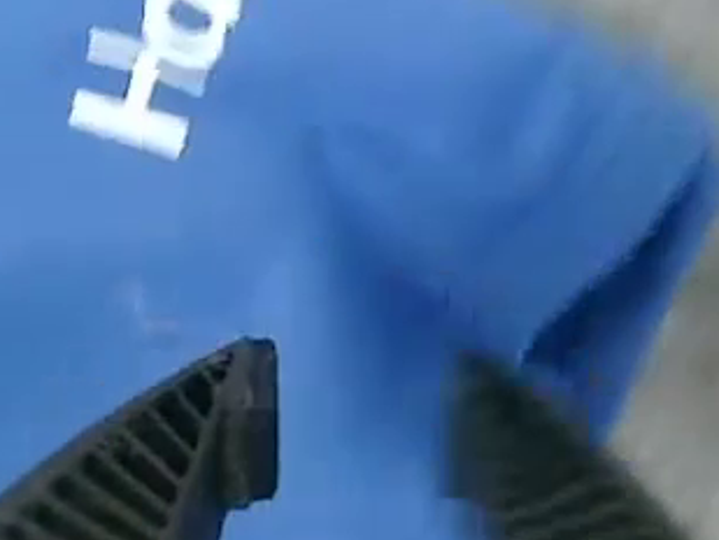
Tell me the distance from the camera to the spot at pixel <266, 413>.
Looks like 4.9 inches.
Does the gap between the lens and the folded blue shirt seen at <50, 226> exceed 9 inches?
no
Given the spot at pixel <5, 517> and the spot at pixel <312, 89>, return the one farther from the camera.
That would be the spot at pixel <312, 89>.
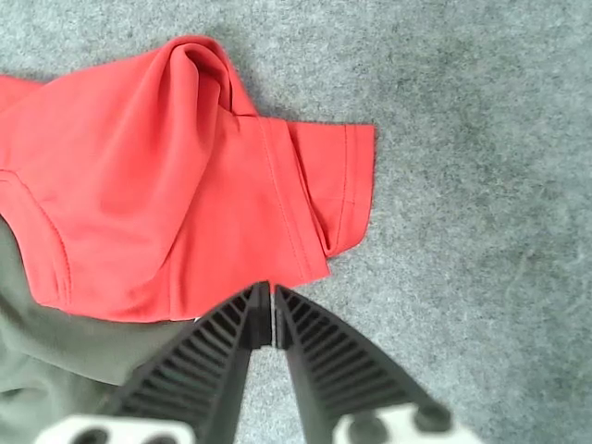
Tell me the distance from the camera to the olive shirt seen at <55, 361>.
Looks like 8.9 inches.
Does the gap between the lens and the spot at pixel <351, 220> exceed 20 inches?
no
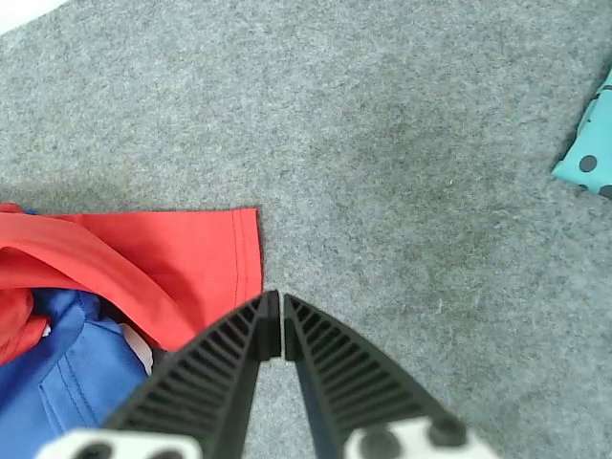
Tell me the distance from the camera to the red shirt seen at <183, 259>.
Looks like 12.6 inches.
Does the gap between the lens and the crumpled blue shirt seen at <67, 383> exceed 6 inches?
yes
